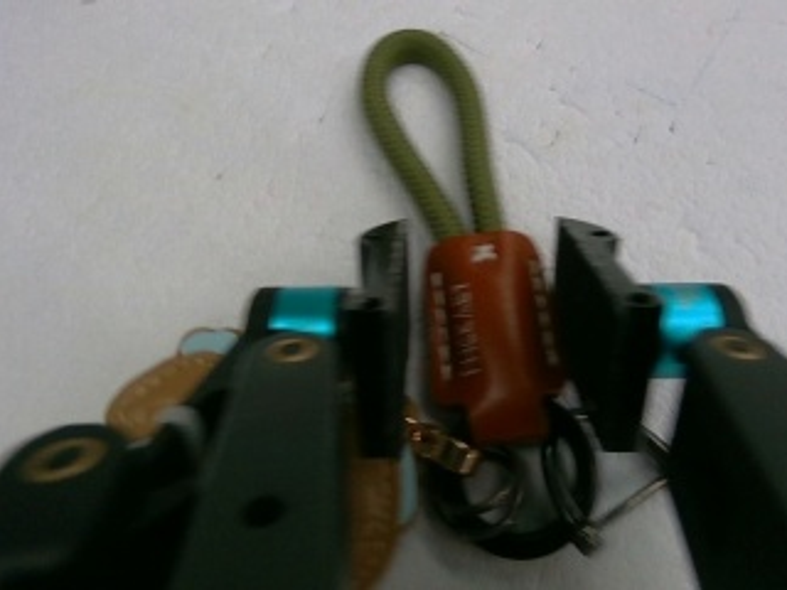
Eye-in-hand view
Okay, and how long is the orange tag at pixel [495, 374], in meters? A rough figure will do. 0.04
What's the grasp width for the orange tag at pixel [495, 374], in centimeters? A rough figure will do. 2
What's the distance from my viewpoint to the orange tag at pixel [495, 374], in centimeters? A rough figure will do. 9
